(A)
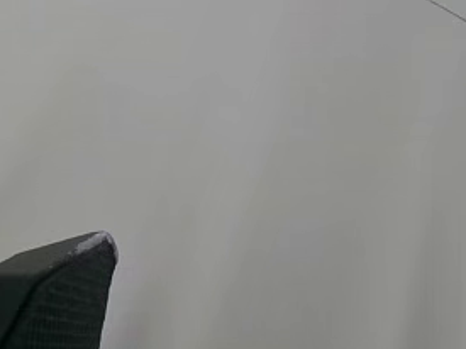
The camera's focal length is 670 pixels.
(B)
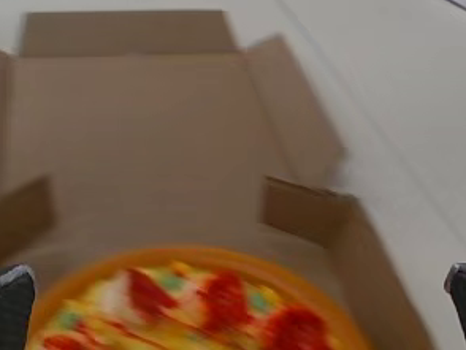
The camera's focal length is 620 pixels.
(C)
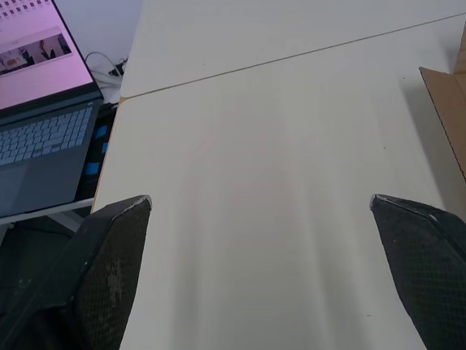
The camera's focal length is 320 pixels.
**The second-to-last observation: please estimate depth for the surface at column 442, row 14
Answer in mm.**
approx. 607 mm

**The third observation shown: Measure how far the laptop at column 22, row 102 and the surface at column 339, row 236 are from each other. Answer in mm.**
approx. 705 mm

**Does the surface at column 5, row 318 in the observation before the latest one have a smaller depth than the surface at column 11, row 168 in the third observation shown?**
yes

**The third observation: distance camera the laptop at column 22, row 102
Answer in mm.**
approx. 653 mm

